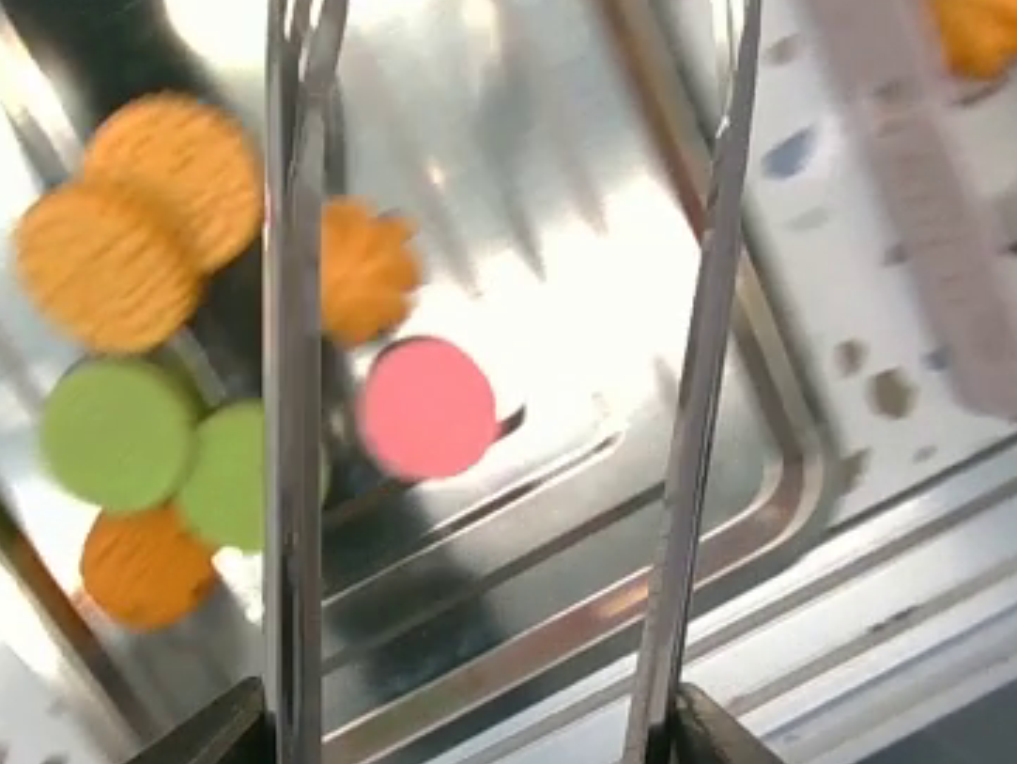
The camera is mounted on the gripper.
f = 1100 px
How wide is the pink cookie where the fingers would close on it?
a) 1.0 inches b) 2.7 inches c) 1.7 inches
c
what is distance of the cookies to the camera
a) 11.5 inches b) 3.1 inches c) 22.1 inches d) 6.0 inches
a
